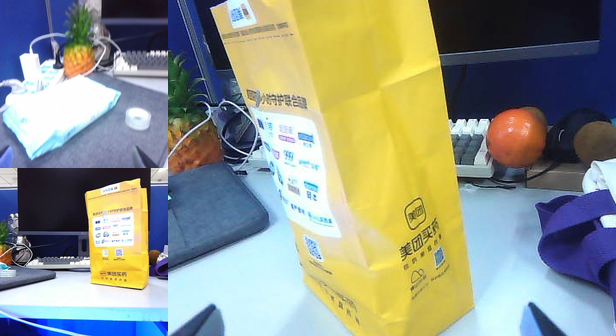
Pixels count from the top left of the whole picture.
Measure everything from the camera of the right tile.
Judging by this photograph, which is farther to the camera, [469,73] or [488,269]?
[469,73]

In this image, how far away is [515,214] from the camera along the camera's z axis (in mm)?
478

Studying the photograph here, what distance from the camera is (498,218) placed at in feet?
1.555

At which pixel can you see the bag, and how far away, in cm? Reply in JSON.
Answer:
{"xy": [362, 151], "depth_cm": 24.1}

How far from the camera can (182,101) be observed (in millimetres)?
699

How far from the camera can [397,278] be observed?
0.894 ft

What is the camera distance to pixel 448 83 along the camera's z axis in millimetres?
667

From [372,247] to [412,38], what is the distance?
138mm

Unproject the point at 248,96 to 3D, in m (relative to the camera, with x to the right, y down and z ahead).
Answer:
(-0.112, -0.057, 0.313)

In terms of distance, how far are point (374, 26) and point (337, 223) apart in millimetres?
128

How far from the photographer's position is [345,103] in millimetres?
228

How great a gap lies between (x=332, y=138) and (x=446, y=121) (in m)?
0.091

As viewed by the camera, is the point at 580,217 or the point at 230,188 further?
the point at 230,188

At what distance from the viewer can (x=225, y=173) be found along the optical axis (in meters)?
0.678

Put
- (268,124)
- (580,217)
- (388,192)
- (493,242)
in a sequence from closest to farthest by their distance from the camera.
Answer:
(388,192), (268,124), (580,217), (493,242)

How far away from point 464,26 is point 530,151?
18.6 centimetres

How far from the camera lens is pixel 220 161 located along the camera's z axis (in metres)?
0.738

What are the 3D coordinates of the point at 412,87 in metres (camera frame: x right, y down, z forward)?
(0.014, -0.053, 0.256)
